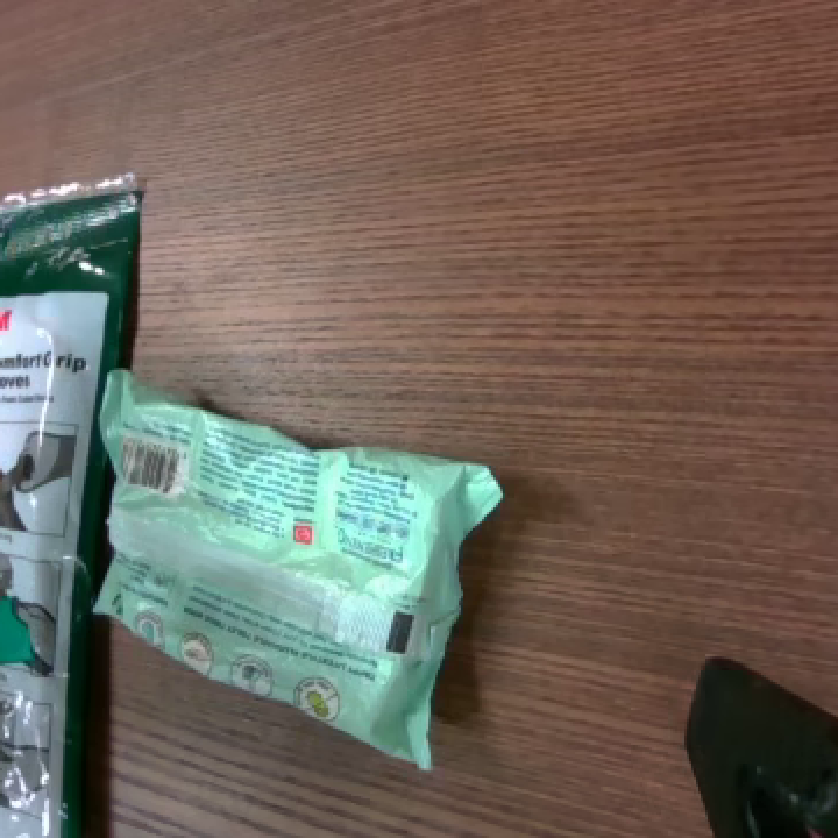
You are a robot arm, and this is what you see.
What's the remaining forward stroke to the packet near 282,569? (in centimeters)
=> 9.6
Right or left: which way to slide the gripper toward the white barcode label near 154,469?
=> left
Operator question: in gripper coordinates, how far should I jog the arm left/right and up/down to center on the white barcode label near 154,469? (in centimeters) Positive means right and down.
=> -5.2, 3.7
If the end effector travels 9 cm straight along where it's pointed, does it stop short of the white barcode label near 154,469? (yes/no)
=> Yes
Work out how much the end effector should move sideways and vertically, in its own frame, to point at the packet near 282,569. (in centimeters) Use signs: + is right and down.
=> -1.2, 5.1
